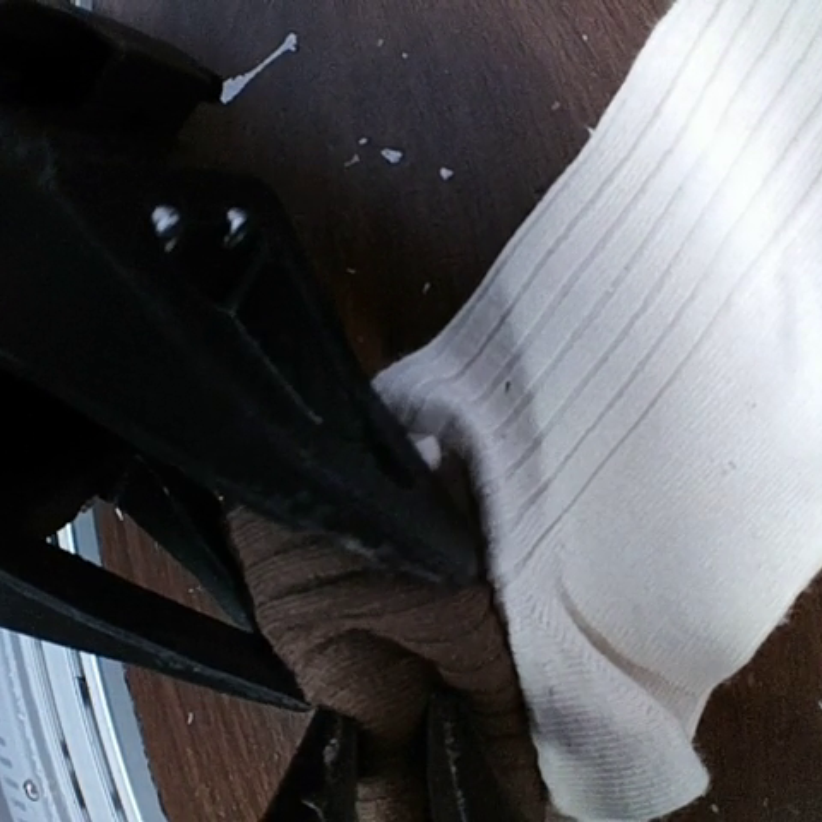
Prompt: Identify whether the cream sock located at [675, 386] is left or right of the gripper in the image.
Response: My answer: right.

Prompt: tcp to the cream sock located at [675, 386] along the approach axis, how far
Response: It's 17 mm.

